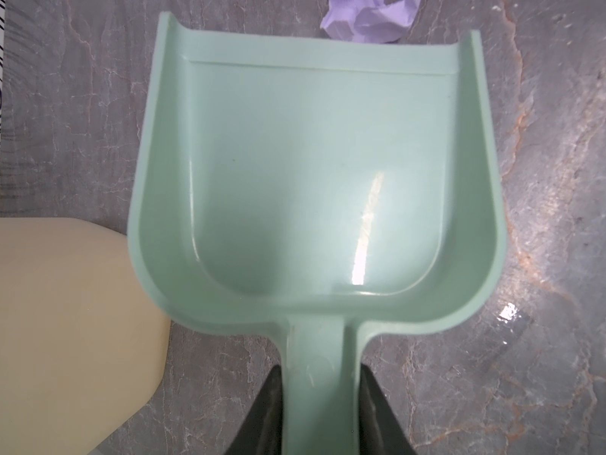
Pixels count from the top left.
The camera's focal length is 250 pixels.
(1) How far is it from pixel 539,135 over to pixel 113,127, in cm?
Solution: 38.7
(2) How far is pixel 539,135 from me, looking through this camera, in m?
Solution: 0.151
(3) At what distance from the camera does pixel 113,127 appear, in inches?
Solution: 11.6
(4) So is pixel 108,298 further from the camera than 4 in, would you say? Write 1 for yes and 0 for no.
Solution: 1
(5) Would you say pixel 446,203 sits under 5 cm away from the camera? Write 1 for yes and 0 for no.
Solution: 0
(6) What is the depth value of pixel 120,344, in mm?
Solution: 230
